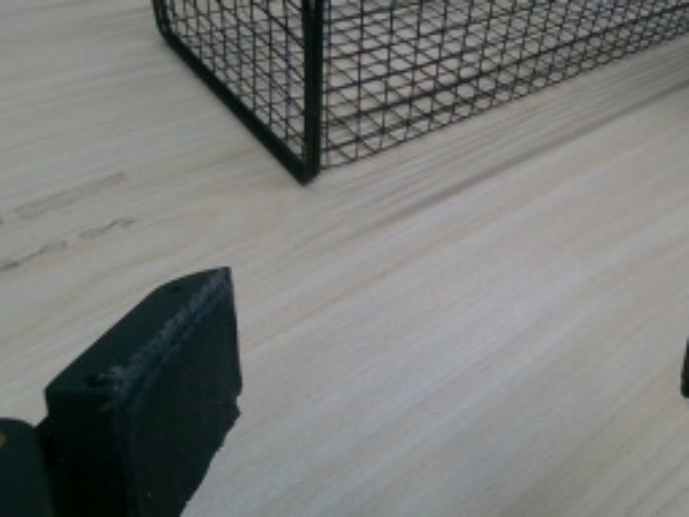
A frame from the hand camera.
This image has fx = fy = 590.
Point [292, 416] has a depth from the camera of 0.172 metres.
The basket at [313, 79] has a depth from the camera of 0.211 metres.
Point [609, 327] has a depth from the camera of 0.193 metres.
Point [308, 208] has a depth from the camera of 0.234 metres.
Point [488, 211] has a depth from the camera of 0.233 metres.
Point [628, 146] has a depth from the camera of 0.265 metres.
